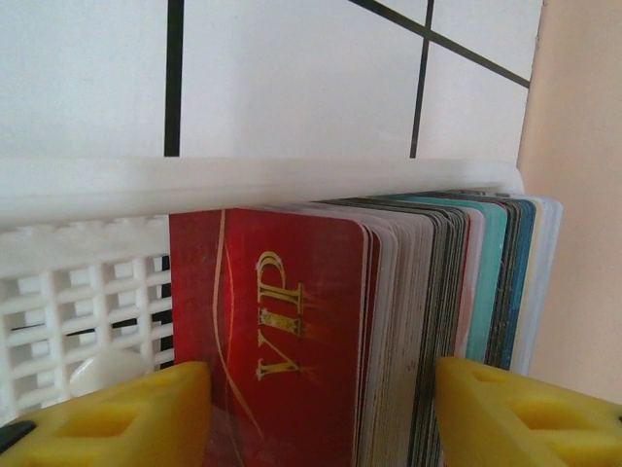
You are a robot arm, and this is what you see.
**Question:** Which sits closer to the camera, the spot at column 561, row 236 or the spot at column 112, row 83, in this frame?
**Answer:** spot at column 112, row 83

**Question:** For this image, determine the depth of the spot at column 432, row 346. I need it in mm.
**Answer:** 88

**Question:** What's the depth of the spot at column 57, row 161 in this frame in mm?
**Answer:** 79

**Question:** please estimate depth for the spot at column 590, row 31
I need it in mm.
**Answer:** 215

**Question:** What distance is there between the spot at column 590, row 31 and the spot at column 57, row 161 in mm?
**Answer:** 270

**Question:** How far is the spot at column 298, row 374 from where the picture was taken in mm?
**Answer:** 78

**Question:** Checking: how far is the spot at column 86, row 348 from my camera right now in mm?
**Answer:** 89

